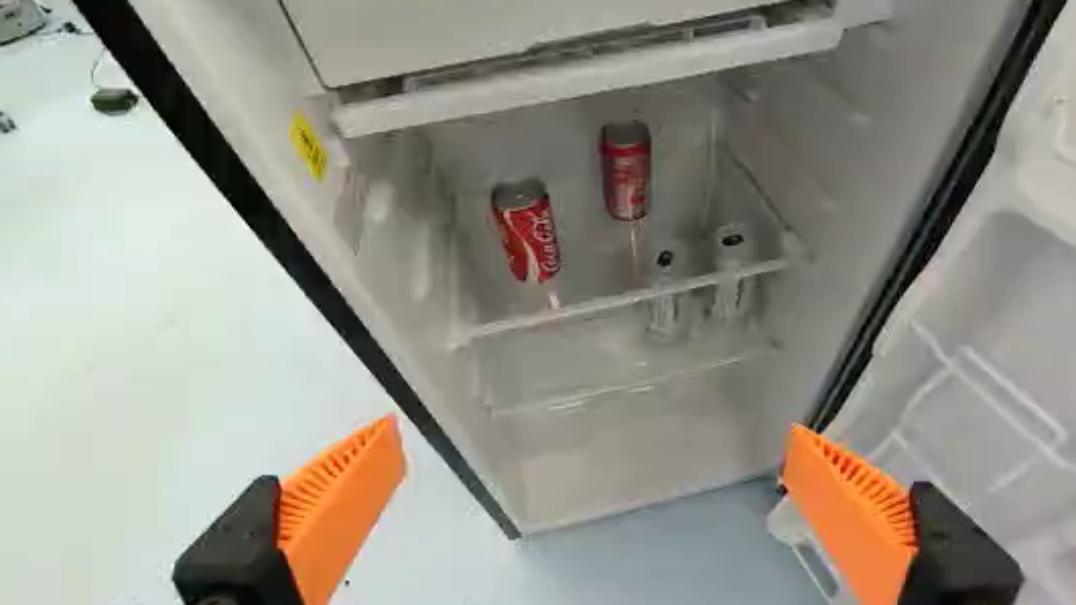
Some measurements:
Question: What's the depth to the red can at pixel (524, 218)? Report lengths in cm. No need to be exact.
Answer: About 47 centimetres.

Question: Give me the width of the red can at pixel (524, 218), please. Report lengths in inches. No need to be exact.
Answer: About 2 inches.

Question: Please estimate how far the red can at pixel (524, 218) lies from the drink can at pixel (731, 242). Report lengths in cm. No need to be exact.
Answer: About 26 centimetres.

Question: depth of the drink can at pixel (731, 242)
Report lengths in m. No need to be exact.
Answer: About 0.59 metres.

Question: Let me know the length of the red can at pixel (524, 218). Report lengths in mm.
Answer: About 109 millimetres.

